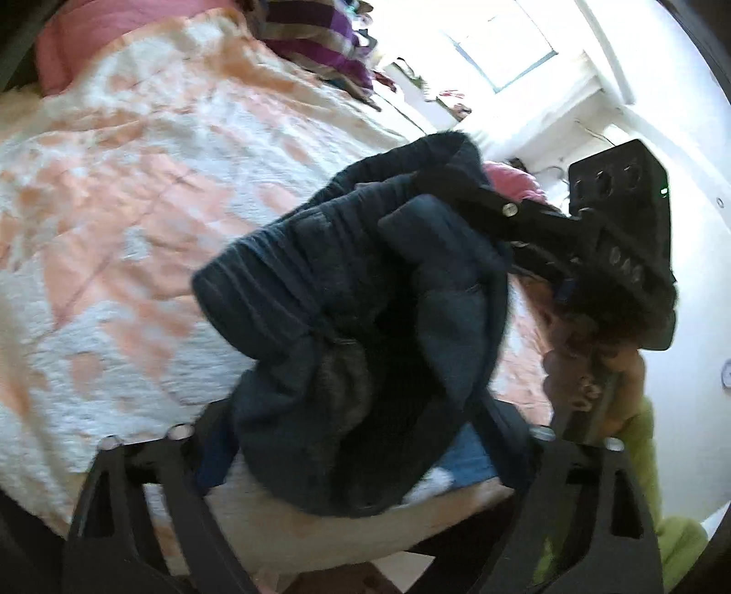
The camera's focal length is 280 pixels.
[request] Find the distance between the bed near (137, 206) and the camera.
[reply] 137 millimetres
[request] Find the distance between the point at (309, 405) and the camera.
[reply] 102 millimetres
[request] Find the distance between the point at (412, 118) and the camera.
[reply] 1189 millimetres
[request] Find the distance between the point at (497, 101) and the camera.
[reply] 2203 millimetres
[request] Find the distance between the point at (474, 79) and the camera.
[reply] 2319 millimetres
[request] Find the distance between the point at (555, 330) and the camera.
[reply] 144 millimetres
